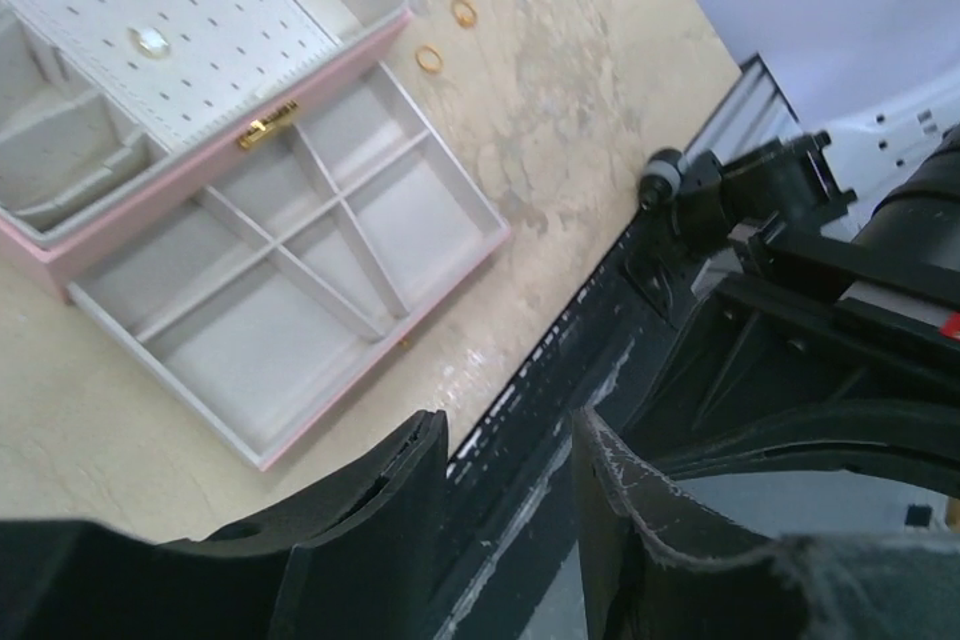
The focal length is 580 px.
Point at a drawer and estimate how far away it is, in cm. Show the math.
Pixel: (272, 287)
Edge pixels: (161, 381), (453, 157)
Size in the image = √((453 - 161)² + (381 - 157)²) = 368 px
Physical size ≈ 22.0 cm
Distance from the camera = focal length × physical size / size in the image = 580 × 22.0 / 368 = 34.7 cm
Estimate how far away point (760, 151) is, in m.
0.444
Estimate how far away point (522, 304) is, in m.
0.434
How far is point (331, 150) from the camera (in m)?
0.360
